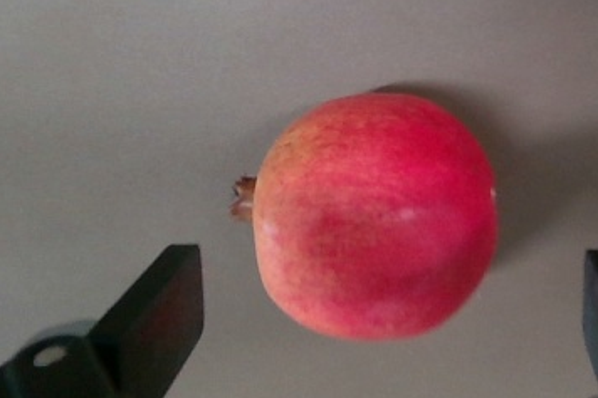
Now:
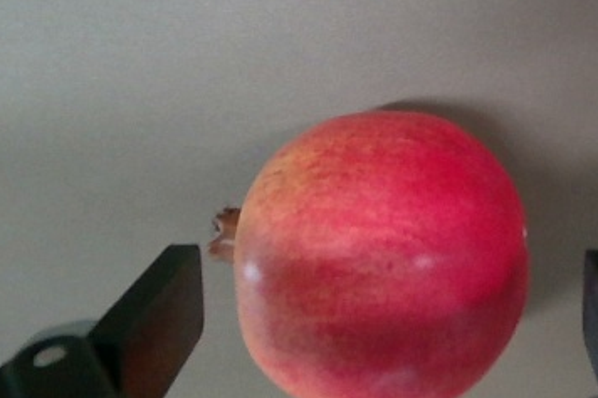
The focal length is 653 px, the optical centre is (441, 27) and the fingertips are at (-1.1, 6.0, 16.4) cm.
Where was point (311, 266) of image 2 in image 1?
[316, 217]
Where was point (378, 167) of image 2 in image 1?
[370, 138]
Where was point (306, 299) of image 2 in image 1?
[313, 244]
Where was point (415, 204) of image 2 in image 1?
[400, 167]
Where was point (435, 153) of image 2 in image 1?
[417, 127]
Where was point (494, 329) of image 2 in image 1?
[468, 267]
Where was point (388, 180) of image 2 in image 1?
[378, 149]
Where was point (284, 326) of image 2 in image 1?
[296, 266]
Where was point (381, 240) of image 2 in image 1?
[372, 196]
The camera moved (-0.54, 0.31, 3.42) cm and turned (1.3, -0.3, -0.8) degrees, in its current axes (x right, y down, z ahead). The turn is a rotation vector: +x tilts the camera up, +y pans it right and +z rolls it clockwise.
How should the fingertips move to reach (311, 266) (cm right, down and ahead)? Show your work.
Match in image 1: (316, 217)
Lens distortion: small
Without the rotation = (316, 217) rotated by (-1.3, 0.3, 0.8) degrees = (316, 231)
Shift in y = 231 − 266 = -35 px
Pixels from centre = 231 − 27 = 204 px
Depth = (focal length × move down − pixels from centre × move ahead) / shift = (653 × 0.31 − 204 × 3.42) / (-35) = (202.43 − 697.68) / (-35) = -495.25 / (-35) = 14.2 cm
Right of the camera = (x − centre x) × depth / focal length = (311 − 441) × 14.2 / 653 = -2.8 cm
Down from the camera = (y − centre y) × depth / focal length = (266 − 27) × 14.2 / 653 = 5.2 cm
From the fingertips = (right, down, depth) − fingertips = (-2.8, 5.2, 14.2) − (-1.1, 6.0, 16.4) = (-1.7, -0.8, -2.2) cm
Is that point where the fingertips would close? maybe
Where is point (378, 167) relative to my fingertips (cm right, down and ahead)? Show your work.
Match in image 1: (370, 138)
Lens distortion: small
Without the rotation = (370, 138) rotated by (-1.3, 0.3, 0.8) degrees = (372, 152)
Shift in y = 152 − 167 = -15 px
Pixels from centre = 152 − 27 = 125 px
Depth = (focal length × move down − pixels from centre × move ahead) / shift = (653 × 0.31 − 125 × 3.42) / (-15) = (202.43 − 427.5) / (-15) = -225.07 / (-15) = 15.0 cm
Right of the camera = (x − centre x) × depth / focal length = (378 − 441) × 15.0 / 653 = -1.4 cm
Down from the camera = (y − centre y) × depth / focal length = (167 − 27) × 15.0 / 653 = 3.2 cm
From the fingertips = (right, down, depth) − fingertips = (-1.4, 3.2, 15.0) − (-1.1, 6.0, 16.4) = (-0.3, -2.8, -1.4) cm
Is that point where the fingertips would close? no
